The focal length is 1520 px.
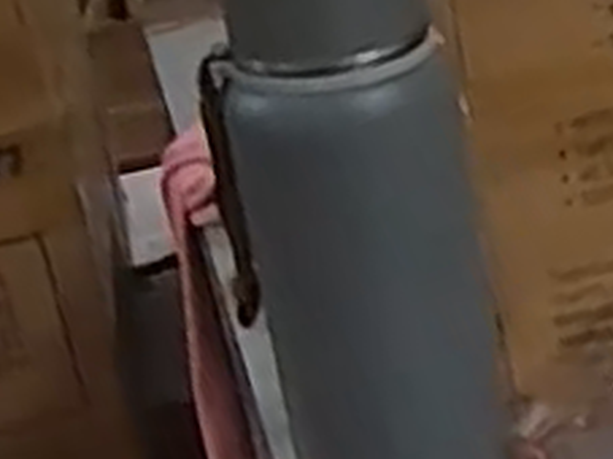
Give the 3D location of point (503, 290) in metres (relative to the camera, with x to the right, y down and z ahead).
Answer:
(0.084, 0.026, 0.644)

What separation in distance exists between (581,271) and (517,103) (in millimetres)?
83

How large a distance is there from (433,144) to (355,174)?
0.034 m

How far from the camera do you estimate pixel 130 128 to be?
2808 mm

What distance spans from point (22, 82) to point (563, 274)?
2.018 feet

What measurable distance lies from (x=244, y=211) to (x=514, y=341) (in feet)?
0.463

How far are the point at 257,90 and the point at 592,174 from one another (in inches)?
6.53

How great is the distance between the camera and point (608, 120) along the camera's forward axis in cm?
60.7

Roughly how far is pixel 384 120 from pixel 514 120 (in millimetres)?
104

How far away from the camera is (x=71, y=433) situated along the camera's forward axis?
3.966ft

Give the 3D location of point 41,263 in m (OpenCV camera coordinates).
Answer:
(-0.196, 0.025, 1.169)

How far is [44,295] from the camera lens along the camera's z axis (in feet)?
3.898

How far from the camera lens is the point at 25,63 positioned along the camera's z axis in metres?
1.151

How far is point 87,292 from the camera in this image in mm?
1190

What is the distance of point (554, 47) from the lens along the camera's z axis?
0.591m

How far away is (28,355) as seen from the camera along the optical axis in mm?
1184

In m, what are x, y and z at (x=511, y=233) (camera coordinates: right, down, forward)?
(0.086, 0.002, 0.634)

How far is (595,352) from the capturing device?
64.5 centimetres
